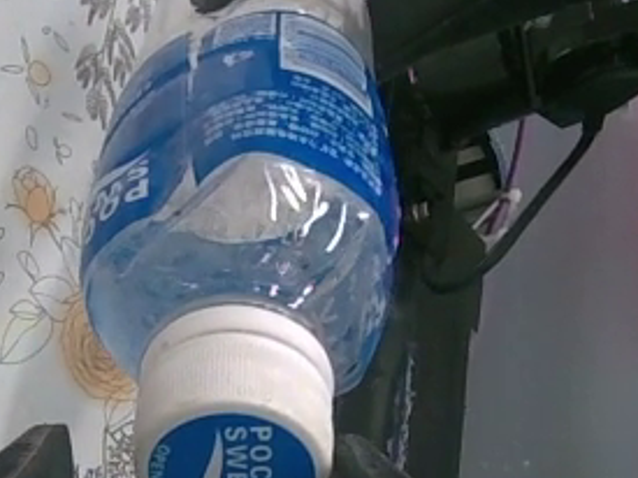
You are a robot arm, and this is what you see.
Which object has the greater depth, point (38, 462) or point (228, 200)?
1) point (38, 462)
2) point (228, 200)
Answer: 2
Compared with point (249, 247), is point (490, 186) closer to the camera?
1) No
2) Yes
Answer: 1
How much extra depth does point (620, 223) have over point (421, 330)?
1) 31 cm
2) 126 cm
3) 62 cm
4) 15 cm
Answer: 1
